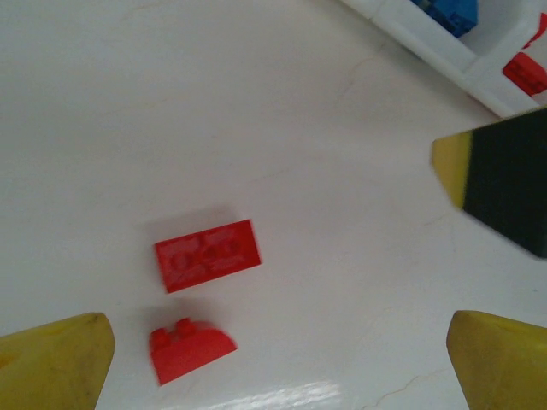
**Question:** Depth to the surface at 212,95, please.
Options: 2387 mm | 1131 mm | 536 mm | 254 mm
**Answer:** 254 mm

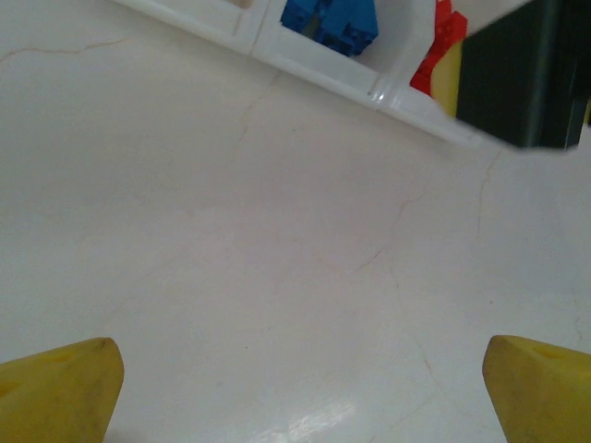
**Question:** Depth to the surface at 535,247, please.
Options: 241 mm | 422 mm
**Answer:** 422 mm

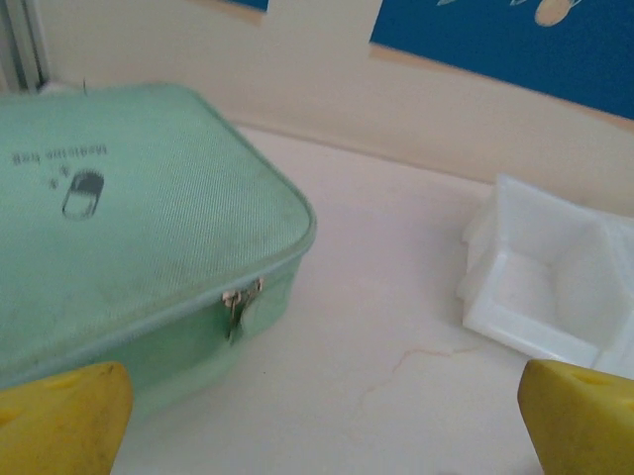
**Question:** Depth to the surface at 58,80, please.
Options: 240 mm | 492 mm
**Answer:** 492 mm

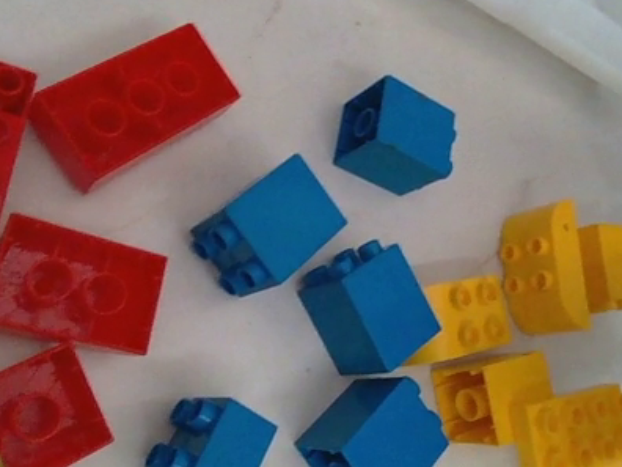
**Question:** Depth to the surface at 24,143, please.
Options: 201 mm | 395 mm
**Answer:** 201 mm

